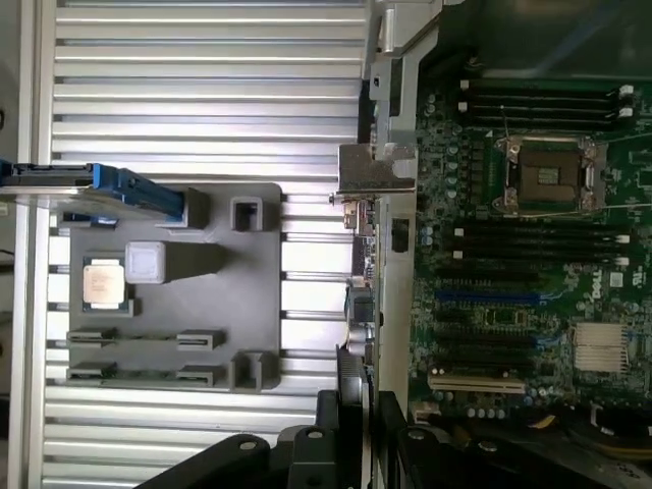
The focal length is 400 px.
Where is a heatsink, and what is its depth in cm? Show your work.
Location: (601, 341)
Edge pixels: (575, 347), (627, 347)
Size in pixels = 627 - 575 = 52 px
Physical size ≈ 4.8 cm
Depth = focal length · physical size / size in pixels = 400 · 4.8 / 52 = 36.9 cm
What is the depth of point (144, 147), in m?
0.416
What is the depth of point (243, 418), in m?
0.408
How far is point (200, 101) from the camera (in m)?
0.414
